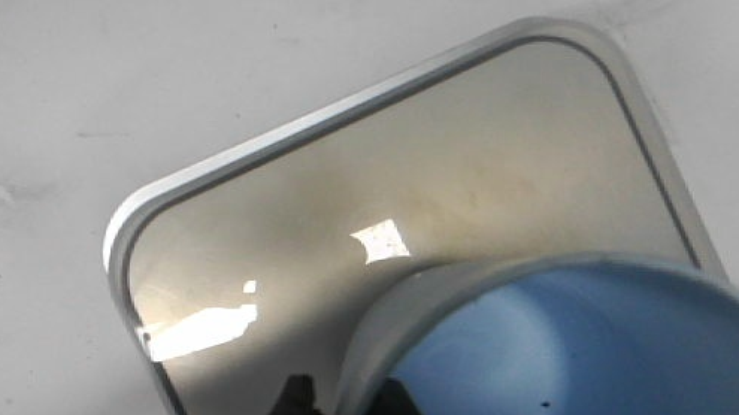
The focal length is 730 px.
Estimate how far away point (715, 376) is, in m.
0.155
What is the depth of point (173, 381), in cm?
17.8
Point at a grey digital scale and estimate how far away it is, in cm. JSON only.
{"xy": [517, 145], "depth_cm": 18.4}
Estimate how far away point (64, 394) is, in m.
0.213
